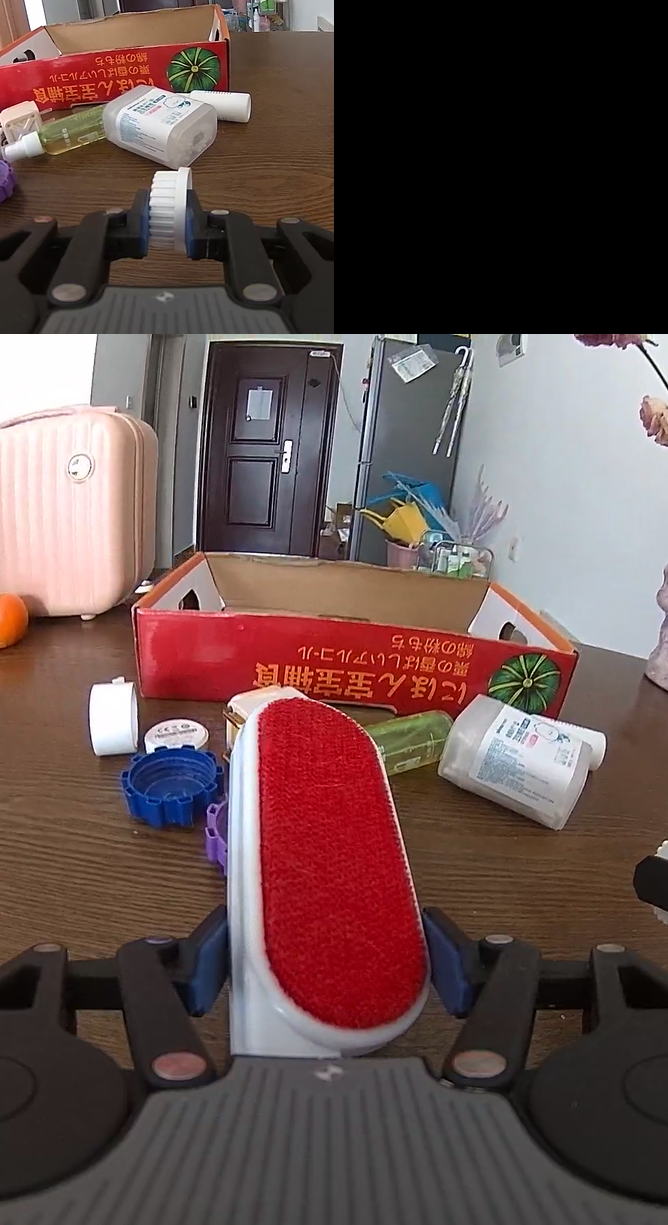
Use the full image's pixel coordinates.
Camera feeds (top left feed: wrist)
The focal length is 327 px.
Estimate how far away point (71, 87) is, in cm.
37.7
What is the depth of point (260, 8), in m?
1.810
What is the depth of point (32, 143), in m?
0.291
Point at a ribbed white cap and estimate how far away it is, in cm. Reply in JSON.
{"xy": [168, 209], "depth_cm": 12.0}
